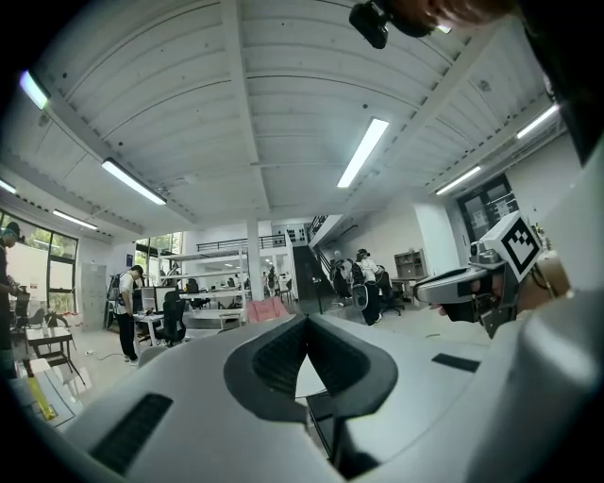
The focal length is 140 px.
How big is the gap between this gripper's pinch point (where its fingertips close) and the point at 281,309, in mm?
2615

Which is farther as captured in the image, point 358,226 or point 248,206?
point 358,226

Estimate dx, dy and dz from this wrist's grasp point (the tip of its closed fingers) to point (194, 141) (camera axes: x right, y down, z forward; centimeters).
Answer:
(-138.6, -133.5, 117.5)

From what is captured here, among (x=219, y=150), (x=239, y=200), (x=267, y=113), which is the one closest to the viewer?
(x=267, y=113)

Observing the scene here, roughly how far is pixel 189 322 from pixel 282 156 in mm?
4327

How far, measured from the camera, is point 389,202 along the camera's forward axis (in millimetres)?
3656

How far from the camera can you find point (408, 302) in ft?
10.541

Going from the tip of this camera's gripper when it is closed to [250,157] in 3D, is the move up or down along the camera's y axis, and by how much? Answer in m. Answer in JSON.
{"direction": "up", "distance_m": 1.138}

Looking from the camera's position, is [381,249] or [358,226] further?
[358,226]

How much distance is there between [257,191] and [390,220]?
3568 millimetres

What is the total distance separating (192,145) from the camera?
4.393 ft

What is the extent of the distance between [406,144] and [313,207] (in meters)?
2.365

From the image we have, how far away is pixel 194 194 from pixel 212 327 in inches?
118.58

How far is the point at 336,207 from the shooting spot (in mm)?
3590

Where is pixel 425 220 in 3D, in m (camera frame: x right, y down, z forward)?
(2.944, -0.583, 2.918)

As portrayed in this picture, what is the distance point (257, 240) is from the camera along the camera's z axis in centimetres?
312.6

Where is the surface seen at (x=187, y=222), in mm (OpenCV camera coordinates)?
(-2827, -518, 2832)

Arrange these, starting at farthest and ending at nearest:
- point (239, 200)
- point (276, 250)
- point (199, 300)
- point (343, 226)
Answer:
point (276, 250) → point (343, 226) → point (199, 300) → point (239, 200)

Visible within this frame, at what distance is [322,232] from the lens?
4904 millimetres

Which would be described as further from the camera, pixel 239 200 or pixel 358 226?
pixel 358 226

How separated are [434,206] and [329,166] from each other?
321.9cm

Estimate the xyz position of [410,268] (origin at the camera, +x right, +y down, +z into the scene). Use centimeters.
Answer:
(272.1, 64.4, 324.1)

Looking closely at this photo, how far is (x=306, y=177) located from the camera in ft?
8.163

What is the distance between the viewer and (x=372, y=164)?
7.364ft

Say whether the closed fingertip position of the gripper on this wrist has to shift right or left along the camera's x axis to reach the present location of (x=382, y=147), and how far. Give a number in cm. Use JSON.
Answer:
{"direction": "right", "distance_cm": 119.7}

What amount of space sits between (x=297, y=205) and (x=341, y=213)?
3.739ft

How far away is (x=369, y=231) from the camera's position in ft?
15.130
